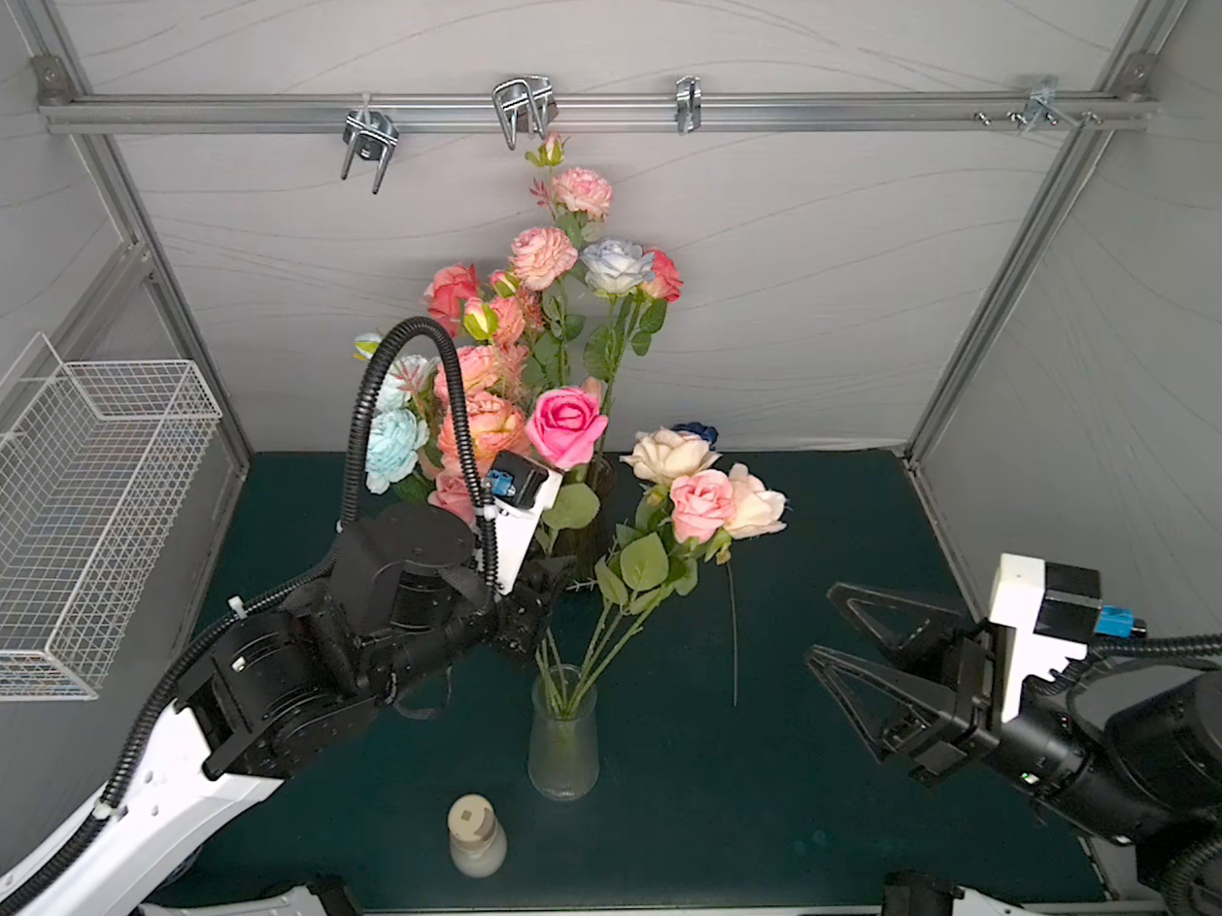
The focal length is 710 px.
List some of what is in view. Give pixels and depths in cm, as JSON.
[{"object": "large cream rose stem", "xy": [757, 511], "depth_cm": 61.6}, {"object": "pink white rose stem", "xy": [701, 499], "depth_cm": 59.1}, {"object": "dark blue small flower", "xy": [693, 426], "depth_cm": 122.9}, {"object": "pink carnation spray", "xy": [517, 311], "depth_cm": 80.2}, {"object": "small cream rose stem", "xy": [659, 457], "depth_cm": 65.2}, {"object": "clear ribbed glass vase", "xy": [562, 763], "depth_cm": 88.0}]
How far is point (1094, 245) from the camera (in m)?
0.89
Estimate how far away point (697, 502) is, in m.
0.59
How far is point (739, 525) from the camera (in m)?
0.62
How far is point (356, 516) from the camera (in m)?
0.39
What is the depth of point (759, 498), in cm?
60.7
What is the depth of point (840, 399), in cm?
119.5
